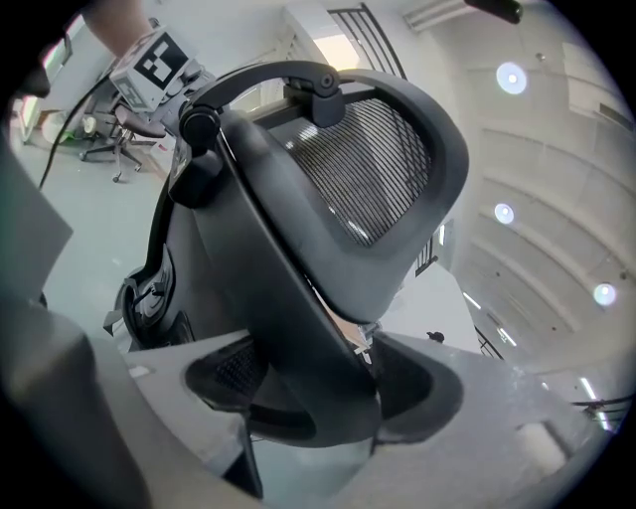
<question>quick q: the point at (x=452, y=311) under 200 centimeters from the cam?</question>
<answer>Nope.</answer>
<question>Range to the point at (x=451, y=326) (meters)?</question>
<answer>2.624 meters.</answer>
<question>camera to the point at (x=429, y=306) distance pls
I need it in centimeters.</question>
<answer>320.8 centimeters.</answer>
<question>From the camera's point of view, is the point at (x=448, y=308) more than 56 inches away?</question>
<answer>Yep.</answer>
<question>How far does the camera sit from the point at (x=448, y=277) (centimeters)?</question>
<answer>335.5 centimeters.</answer>
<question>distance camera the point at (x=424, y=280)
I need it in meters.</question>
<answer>3.707 meters.</answer>
